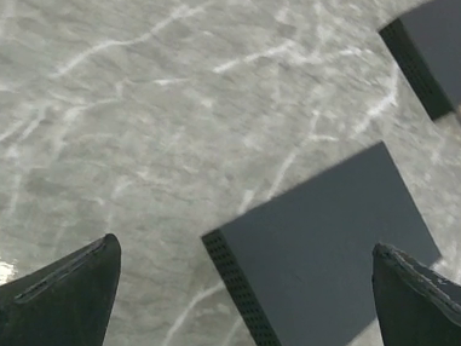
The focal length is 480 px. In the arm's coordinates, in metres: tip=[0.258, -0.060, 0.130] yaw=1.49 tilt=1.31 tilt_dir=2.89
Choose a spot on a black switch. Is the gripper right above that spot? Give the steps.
Black switch: pixel (447, 46)
Spot straight below the gripper: (122, 300)
Gap right in the picture ≈ 0.262 m
Gap up in the picture ≈ 0.257 m
Picture right, in the arm's axes = (cos(yaw), sin(yaw)) = (cos(1.49), sin(1.49)) = (0.081, 0.997)
Picture up, in the arm's axes = (-sin(yaw), cos(yaw)) = (-0.997, 0.081)
Move = gap right × picture right + gap up × picture up = 0.262 × (0.081, 0.997) + 0.257 × (-0.997, 0.081) = (-0.235, 0.282) m
Goal = tip + move = (0.258, -0.060) + (-0.235, 0.282) = (0.023, 0.222) m
Length of the move = √((-0.235)² + 0.282²) = 0.367 m
Lined up (within 0.02 m)? 0.367 ≥ 0.02, so no
